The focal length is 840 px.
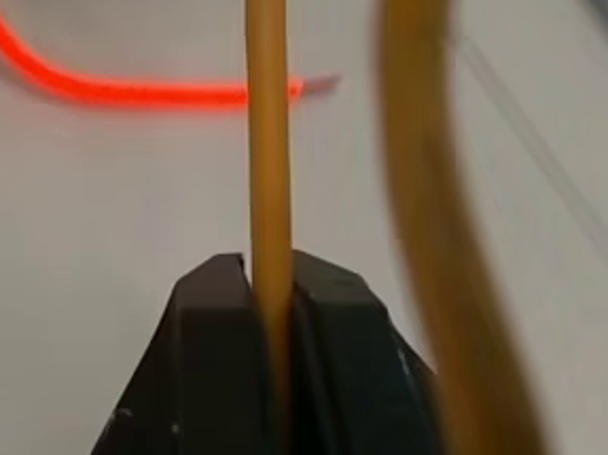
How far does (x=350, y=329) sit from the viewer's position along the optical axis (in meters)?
0.074

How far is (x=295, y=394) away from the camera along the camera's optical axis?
0.240ft

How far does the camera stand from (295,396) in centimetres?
7.3

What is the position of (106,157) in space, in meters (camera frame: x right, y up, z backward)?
(-0.039, 0.014, -0.162)

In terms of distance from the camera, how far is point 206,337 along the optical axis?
71 mm

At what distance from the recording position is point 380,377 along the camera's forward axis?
70 mm

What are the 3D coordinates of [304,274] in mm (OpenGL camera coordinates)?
(0, -5, -83)

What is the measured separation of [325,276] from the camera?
83 millimetres

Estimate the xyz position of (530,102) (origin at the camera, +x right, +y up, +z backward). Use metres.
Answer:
(0.063, 0.036, -0.246)

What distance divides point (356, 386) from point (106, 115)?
0.362 ft

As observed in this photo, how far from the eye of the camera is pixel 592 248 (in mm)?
247

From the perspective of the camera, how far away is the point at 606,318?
0.243m

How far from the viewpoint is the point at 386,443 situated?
0.065 meters
